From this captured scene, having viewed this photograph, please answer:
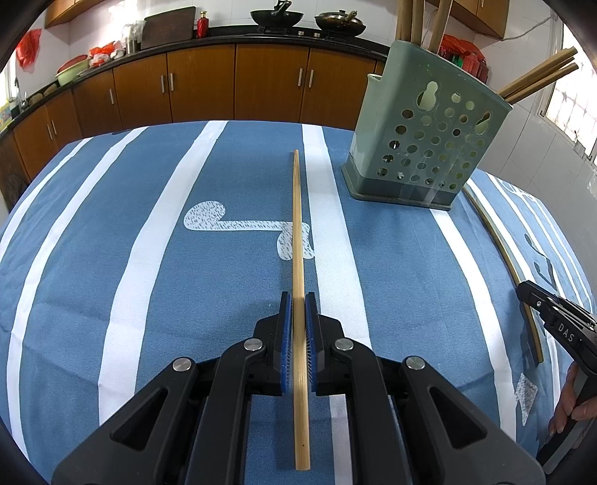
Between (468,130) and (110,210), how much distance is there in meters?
0.323

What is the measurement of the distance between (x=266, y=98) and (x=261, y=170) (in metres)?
1.136

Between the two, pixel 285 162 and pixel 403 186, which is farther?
pixel 285 162

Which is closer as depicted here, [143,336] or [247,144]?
[143,336]

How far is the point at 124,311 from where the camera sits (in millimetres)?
107

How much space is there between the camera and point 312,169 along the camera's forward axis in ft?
0.733

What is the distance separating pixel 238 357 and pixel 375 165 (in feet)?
0.562

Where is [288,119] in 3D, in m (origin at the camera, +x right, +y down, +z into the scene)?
(-0.055, -0.710, 1.198)

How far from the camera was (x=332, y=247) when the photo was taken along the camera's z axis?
0.532ft

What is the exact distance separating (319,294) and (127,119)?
61.30 inches

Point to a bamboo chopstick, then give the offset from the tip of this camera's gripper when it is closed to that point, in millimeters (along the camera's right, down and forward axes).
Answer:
(297, 231), offset (0, -42, 29)

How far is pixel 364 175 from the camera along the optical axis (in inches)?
7.32

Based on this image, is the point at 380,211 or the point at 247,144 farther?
the point at 247,144

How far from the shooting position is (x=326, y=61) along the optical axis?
932 mm

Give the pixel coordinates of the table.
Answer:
(93, 242)

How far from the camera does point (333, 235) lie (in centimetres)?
17.0

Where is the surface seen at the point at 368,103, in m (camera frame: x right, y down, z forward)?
(0.058, -0.115, 0.160)

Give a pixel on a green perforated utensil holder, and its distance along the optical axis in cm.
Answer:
(425,149), 16.2 cm

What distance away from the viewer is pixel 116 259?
0.128 metres

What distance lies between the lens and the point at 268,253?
152 millimetres
